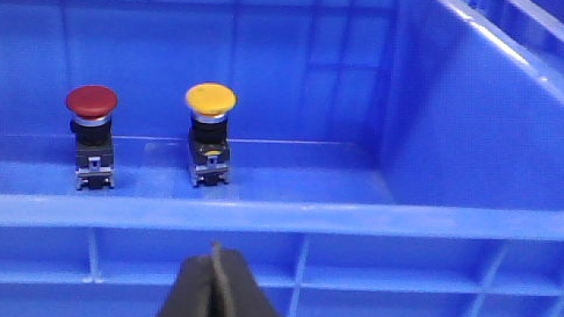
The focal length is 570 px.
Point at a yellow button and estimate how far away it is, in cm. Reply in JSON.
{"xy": [211, 100], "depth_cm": 43.4}
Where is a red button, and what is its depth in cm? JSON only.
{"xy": [91, 101], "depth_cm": 42.4}
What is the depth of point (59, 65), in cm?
48.1
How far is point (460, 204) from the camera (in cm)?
35.5
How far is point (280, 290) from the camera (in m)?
0.20
